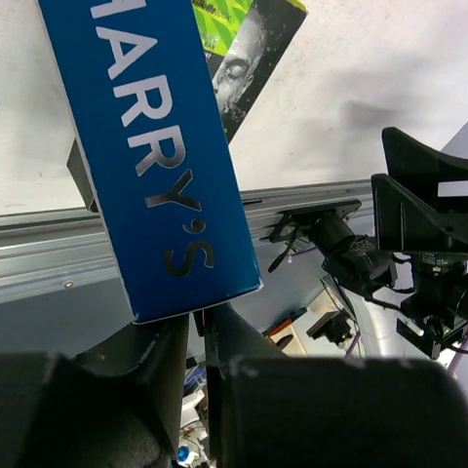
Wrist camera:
1. How much farther forward along the gripper's axis is the blue pack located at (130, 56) than the fingertips? (in centimeters) Leave out the unit.
1.3
2. In order to align with the blue pack, should the arm translate left or right?
left
